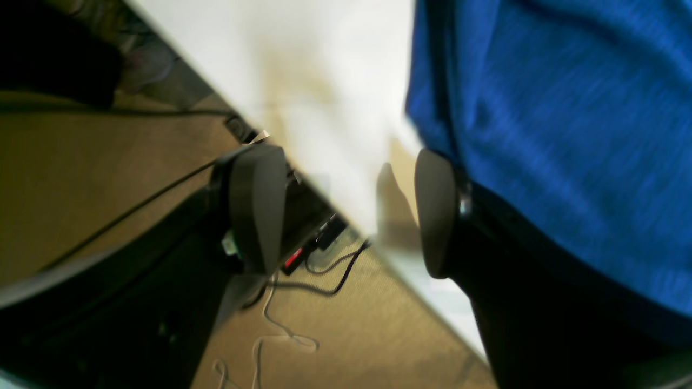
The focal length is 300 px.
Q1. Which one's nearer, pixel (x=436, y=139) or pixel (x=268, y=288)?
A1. pixel (x=436, y=139)

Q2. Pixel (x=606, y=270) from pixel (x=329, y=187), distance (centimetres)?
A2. 14.8

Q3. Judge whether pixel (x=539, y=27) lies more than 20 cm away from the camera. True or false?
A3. false

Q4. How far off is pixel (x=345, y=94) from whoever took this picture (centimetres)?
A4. 15.4

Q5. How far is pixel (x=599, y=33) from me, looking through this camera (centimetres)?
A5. 12.9

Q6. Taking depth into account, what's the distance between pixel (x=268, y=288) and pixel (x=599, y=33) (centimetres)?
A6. 102.6

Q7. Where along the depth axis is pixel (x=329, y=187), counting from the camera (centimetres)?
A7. 16.5

